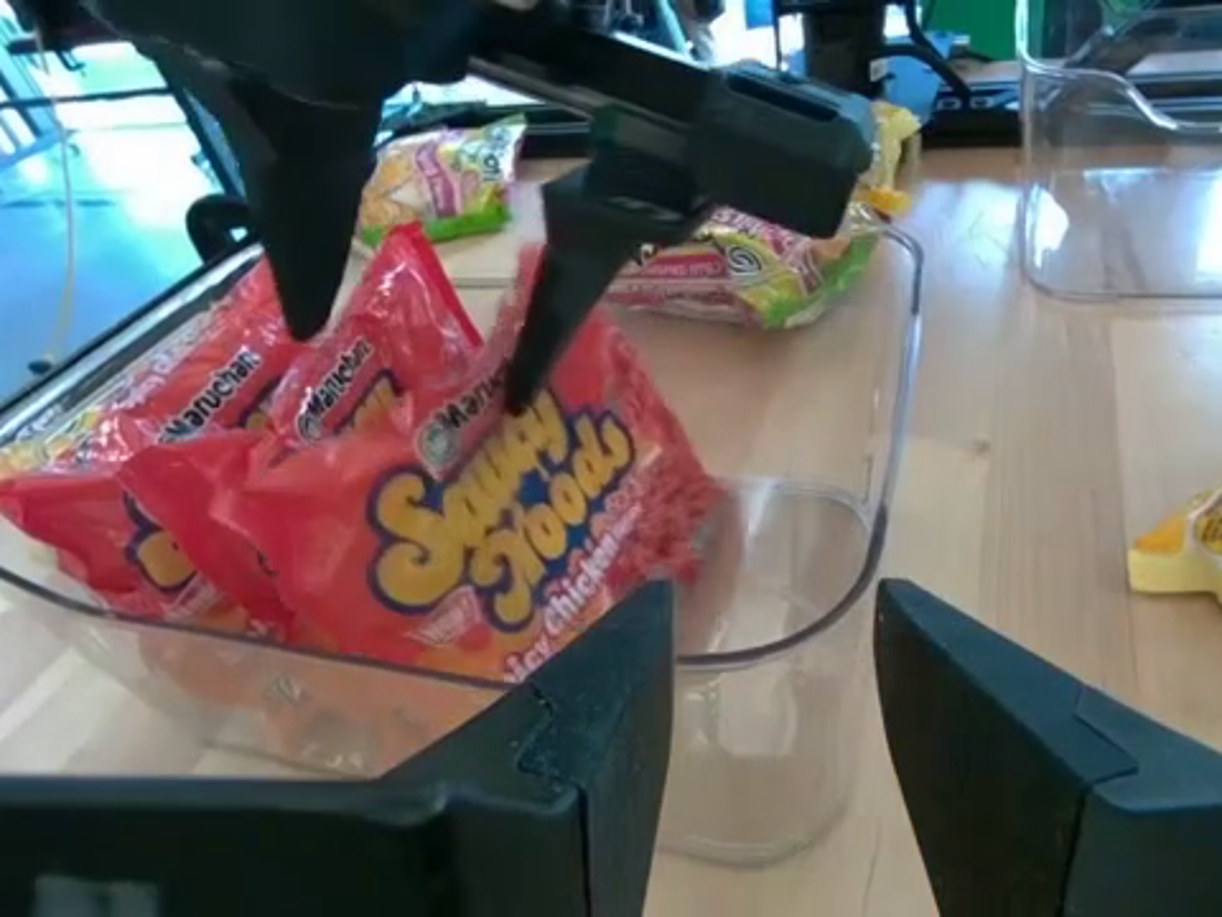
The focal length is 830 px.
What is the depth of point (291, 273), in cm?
21.4
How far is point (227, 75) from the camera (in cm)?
17.8
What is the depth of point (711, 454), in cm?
35.4
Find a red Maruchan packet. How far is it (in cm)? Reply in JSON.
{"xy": [464, 523], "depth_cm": 21.5}
